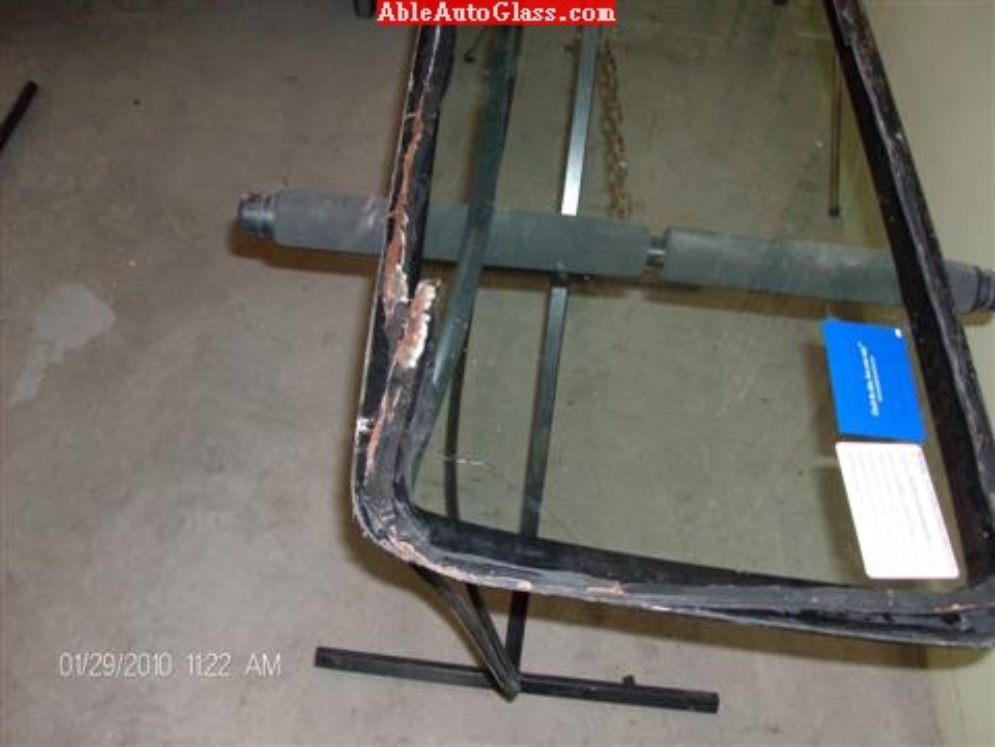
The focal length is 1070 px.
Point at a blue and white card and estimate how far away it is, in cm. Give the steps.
Position in the image: (873, 382)
Edges: (844, 322), (902, 440)
Size in pixels = √((902 − 844)² + (440 − 322)²) = 131 px
Physical size ≈ 12.5 cm
Depth = focal length × physical size / size in pixels = 1070 × 12.5 / 131 = 102.1 cm
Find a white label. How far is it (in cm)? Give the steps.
Position in the image: (896, 511)
Edges: (863, 443), (925, 577)
Size in pixels = √((925 − 863)² + (577 − 443)²) = 148 px
Physical size ≈ 12.9 cm
Depth = focal length × physical size / size in pixels = 1070 × 12.9 / 148 = 93.3 cm
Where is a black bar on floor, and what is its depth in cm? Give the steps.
Position in the image: (527, 681)
Edges: (316, 656), (718, 706)
Size in pixels = √((718 − 316)² + (706 − 656)²) = 405 px
Physical size ≈ 63.7 cm
Depth = focal length × physical size / size in pixels = 1070 × 63.7 / 405 = 168.3 cm
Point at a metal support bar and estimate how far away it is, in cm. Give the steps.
Position in the image: (554, 339)
Edges: (517, 662), (591, 28)
Size in pixels = √((591 − 517)² + (662 − 28)²) = 638 px
Physical size ≈ 78.8 cm
Depth = focal length × physical size / size in pixels = 1070 × 78.8 / 638 = 132.2 cm
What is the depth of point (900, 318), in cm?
106.2
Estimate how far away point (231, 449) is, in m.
1.921
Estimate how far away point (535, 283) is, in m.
1.314
